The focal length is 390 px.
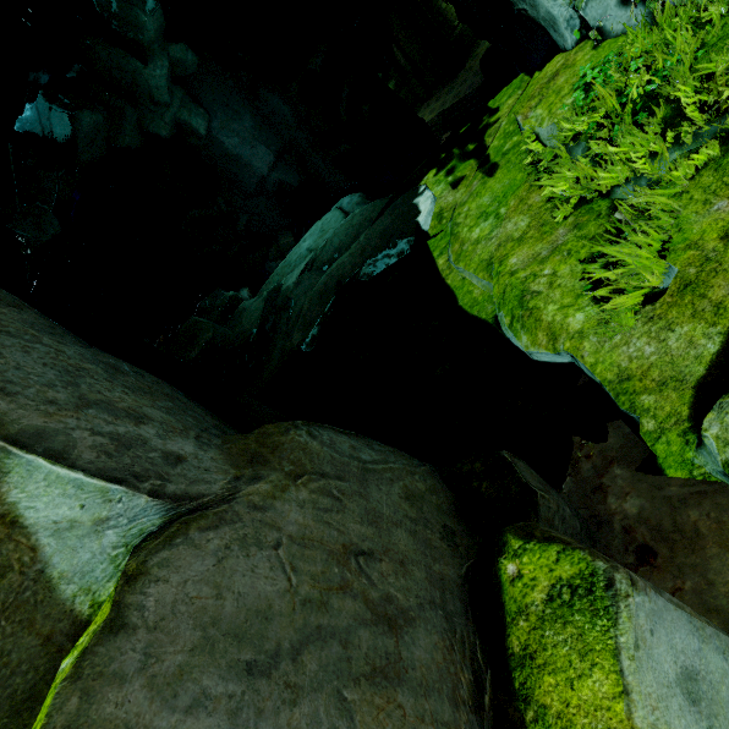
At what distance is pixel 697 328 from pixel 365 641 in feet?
9.58

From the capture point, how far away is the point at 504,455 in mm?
2922

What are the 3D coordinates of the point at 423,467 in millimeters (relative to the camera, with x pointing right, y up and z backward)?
(449, -788, -2971)

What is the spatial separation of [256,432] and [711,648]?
2.36 metres

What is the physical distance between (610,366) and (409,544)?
2245 millimetres

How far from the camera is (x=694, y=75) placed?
10.2ft

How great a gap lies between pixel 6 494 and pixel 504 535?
2109 mm

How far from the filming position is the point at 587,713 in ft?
4.36

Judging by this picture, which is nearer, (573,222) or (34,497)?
(34,497)

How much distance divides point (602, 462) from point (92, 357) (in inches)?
146

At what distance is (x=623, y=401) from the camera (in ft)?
10.0

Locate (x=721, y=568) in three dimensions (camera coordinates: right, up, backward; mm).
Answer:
(1916, -1097, -2125)

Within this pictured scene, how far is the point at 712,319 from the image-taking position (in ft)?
8.85

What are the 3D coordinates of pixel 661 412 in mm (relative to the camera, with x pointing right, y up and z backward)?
(2091, -343, -2805)

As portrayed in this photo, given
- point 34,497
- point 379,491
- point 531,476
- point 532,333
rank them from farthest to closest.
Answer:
point 532,333 → point 531,476 → point 379,491 → point 34,497

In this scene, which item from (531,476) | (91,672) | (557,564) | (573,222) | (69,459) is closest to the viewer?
(91,672)

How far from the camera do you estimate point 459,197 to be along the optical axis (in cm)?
757

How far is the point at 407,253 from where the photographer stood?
7.65 m

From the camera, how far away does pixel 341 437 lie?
2.86 m

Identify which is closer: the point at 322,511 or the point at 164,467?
the point at 164,467

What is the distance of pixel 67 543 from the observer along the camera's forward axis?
1398 millimetres

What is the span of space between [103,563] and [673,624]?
2.20m

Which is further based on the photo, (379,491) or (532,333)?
(532,333)
